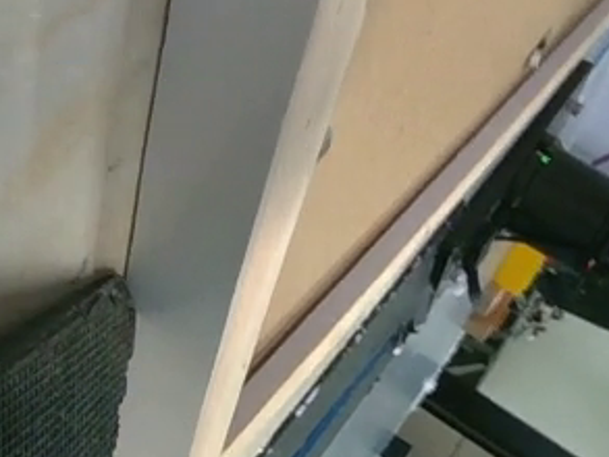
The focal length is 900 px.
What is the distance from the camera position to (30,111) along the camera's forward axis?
10.6 cm

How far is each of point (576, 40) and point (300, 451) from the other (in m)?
0.236

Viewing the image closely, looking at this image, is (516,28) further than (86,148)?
Yes

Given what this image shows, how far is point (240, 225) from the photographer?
0.131m

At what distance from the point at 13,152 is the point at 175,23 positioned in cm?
2.6

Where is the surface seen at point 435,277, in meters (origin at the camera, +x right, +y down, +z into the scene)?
(0.073, 0.027, 0.495)

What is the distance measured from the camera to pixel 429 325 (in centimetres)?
61.5

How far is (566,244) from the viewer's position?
521 mm

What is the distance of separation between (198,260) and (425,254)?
1.049ft

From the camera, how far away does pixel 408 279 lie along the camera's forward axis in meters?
0.432

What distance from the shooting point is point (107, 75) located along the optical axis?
0.378ft

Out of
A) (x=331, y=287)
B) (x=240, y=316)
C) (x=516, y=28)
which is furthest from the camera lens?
(x=516, y=28)

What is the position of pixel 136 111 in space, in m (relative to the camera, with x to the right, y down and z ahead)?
(-0.023, -0.016, 0.126)

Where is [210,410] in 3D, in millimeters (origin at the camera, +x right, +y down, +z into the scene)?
(-16, 32, 165)

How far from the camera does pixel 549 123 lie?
53.8cm

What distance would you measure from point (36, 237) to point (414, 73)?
121mm

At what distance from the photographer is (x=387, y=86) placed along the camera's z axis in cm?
20.6

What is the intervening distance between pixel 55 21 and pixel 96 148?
0.085 ft

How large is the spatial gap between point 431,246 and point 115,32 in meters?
0.349

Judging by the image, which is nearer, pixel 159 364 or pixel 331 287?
pixel 159 364

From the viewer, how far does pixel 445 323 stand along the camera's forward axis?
2.271 feet

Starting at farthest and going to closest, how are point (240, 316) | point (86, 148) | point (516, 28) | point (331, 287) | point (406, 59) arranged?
1. point (516, 28)
2. point (331, 287)
3. point (406, 59)
4. point (240, 316)
5. point (86, 148)

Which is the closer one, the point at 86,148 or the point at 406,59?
the point at 86,148
